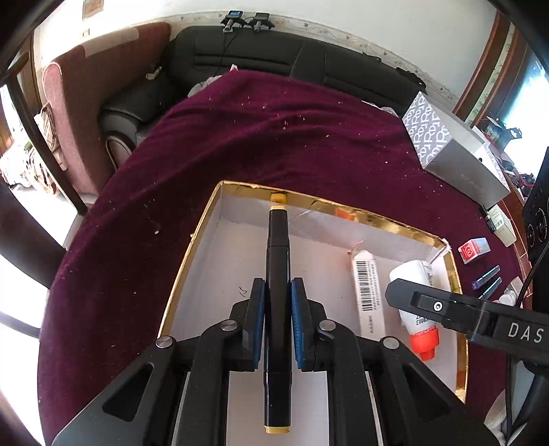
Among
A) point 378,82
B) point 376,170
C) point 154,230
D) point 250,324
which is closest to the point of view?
point 250,324

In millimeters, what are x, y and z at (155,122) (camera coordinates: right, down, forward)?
(-588, -538, 809)

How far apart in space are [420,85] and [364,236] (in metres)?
1.623

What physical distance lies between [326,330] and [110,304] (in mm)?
140

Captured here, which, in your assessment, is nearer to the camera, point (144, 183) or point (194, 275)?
point (194, 275)

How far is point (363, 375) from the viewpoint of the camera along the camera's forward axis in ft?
0.164

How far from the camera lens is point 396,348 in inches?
2.37

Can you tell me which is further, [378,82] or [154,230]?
[378,82]

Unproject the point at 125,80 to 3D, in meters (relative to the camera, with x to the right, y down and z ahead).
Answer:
(-0.835, -0.843, 0.710)

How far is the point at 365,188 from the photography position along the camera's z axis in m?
0.237

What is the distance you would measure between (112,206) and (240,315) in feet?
0.481

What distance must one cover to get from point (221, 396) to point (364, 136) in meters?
0.380

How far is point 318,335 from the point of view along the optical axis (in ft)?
0.243

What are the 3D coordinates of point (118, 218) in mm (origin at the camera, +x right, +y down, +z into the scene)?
(-126, -11, 135)

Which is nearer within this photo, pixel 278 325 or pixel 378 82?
pixel 278 325

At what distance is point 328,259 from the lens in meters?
0.167

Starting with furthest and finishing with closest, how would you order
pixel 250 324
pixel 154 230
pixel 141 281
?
1. pixel 154 230
2. pixel 141 281
3. pixel 250 324

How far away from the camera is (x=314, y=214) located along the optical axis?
0.519 ft

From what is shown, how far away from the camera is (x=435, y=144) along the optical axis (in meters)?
0.276

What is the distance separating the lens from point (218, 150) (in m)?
0.197

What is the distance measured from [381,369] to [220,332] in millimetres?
63

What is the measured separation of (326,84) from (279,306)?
132.5cm

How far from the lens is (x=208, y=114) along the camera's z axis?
24.6 centimetres
